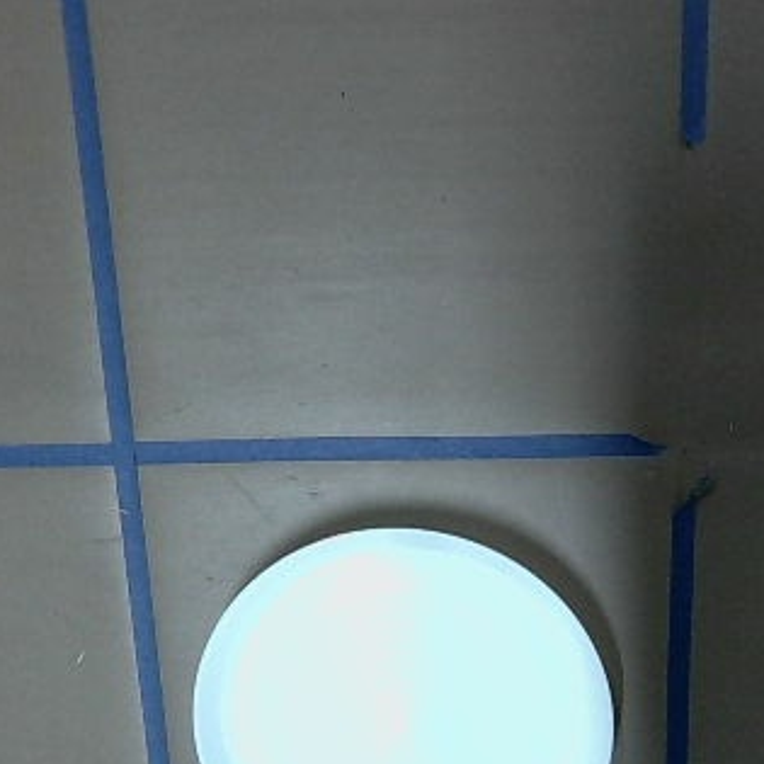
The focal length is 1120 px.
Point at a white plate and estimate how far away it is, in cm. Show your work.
Position in the image: (403, 699)
Opposite edges: (195, 720), (612, 720)
Apparent size = 612 - 195 = 417 px
Physical size ≈ 18.2 cm
Distance = focal length * physical size / apparent size = 1120 * 18.2 / 417 = 48.9 cm
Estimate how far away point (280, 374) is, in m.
0.464
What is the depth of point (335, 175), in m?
0.442
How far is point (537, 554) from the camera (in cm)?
47.9
